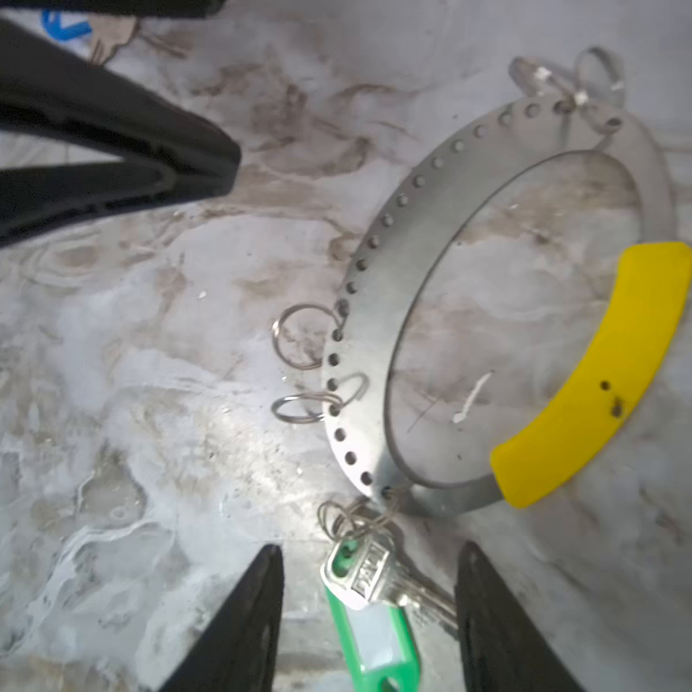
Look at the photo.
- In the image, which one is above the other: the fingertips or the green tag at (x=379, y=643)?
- the fingertips
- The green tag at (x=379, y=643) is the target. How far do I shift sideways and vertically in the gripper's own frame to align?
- right: 0.4 cm / down: 5.0 cm
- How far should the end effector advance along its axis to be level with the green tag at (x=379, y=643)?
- 0.9 cm
